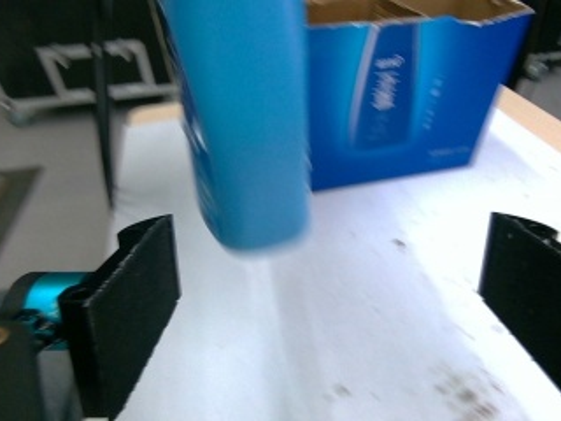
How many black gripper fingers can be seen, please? Two black gripper fingers can be seen.
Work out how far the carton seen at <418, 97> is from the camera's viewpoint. Approximately 13.6 inches.
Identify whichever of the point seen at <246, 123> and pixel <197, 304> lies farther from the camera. Pixel <197, 304>.
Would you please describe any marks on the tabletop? The white surface has scattered brownish-grey smudges, mostly toward the lower right.
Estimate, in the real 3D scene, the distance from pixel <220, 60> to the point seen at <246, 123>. Approximately 0.8 inches.
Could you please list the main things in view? A tall blue object, an open blue box, a white tabletop and the gripper's black fingers are in view.
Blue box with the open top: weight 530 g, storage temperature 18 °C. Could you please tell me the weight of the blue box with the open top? 530 g
